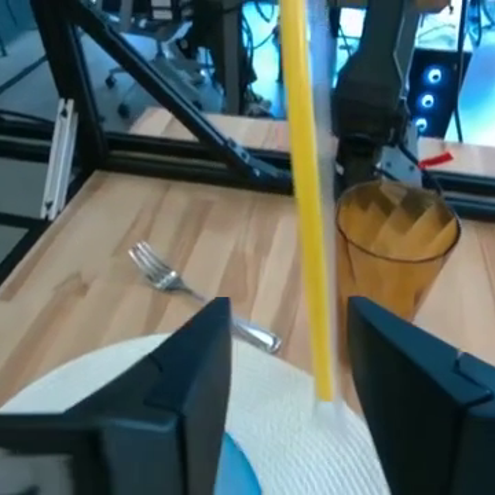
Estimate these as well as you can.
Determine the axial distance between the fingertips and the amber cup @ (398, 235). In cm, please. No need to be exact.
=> 24 cm
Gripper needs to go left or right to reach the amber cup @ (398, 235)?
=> Right
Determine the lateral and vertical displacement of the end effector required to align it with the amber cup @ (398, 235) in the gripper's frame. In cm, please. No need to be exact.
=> Right: 10 cm, down: 6 cm
